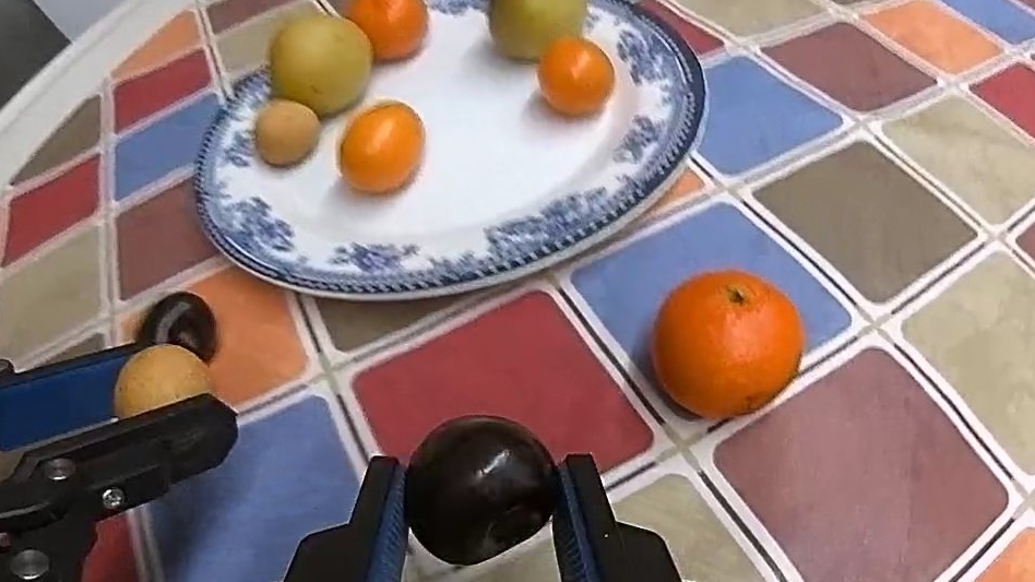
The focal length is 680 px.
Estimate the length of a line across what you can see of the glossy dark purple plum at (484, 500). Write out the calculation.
Real size: about 2.6 cm
Opposite edges: (446, 423), (509, 549)
Apparent size = sqrt((509 - 446)^2 + (549 - 423)^2) = 141 px
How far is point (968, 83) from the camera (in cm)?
25.0
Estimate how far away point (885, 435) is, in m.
0.160
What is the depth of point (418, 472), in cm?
11.6
